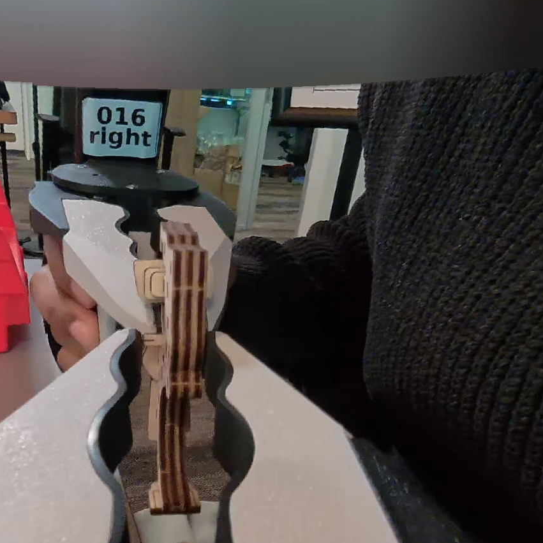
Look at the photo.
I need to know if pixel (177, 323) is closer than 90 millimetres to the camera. no
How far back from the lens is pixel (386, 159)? 271 millimetres
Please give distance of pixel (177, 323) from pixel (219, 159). 4660 millimetres
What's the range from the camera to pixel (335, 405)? 354 millimetres
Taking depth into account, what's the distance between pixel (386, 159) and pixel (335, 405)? 165 millimetres
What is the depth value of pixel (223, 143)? 4726 millimetres
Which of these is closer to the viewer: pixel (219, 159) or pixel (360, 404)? pixel (360, 404)
